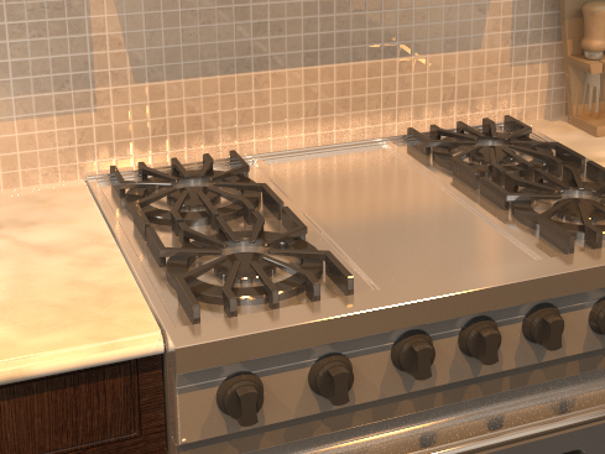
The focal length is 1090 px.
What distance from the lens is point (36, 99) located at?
1927 millimetres

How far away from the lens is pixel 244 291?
1.56 meters

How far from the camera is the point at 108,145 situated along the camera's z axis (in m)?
2.00

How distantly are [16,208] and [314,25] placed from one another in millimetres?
637

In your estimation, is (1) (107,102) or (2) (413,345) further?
(1) (107,102)

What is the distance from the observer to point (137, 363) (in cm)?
150

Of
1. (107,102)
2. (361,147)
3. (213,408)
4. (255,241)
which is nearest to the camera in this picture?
(213,408)

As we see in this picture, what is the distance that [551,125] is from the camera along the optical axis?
89.5 inches

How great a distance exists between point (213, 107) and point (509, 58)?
64cm

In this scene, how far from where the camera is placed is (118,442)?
5.04 ft

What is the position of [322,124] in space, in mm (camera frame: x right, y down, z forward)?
(39, -202, 2136)

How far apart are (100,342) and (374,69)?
0.91m

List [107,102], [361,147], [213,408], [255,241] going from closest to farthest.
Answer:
[213,408] → [255,241] → [107,102] → [361,147]

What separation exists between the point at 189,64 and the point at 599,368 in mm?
893

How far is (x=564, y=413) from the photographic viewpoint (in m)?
1.79

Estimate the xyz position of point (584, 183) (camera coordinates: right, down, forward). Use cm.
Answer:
(50, -8, 192)

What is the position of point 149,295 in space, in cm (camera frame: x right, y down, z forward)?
(-21, 9, 157)

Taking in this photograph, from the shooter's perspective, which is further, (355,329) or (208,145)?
(208,145)

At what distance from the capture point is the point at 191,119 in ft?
6.70

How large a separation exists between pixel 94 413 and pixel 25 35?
28.1 inches

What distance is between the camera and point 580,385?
1.78 metres

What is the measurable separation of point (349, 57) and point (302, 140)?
187mm

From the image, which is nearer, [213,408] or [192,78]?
[213,408]
